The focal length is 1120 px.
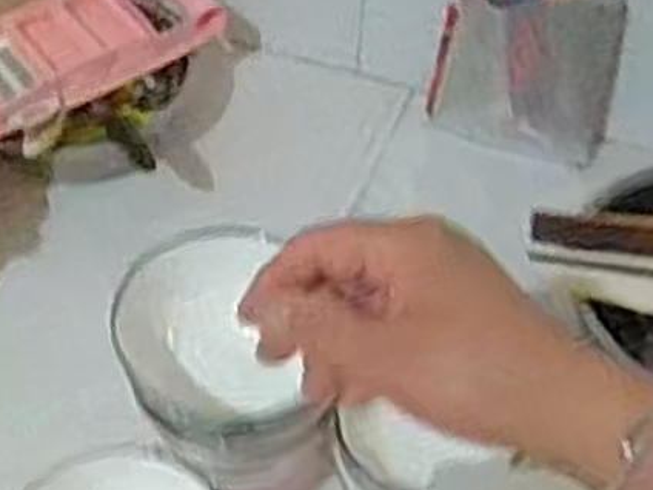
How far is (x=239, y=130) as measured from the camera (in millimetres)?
983

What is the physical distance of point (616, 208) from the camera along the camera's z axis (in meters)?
0.774

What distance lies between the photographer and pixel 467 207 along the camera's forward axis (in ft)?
2.892

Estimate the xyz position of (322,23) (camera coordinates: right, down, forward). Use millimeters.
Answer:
(-4, -187, 950)

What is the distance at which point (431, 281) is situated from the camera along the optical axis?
1.322 feet

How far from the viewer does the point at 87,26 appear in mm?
866

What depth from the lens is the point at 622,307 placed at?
73.9 cm

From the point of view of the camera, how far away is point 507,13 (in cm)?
83.4

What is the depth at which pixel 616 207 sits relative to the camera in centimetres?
77.5

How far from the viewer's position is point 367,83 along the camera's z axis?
97.0 cm
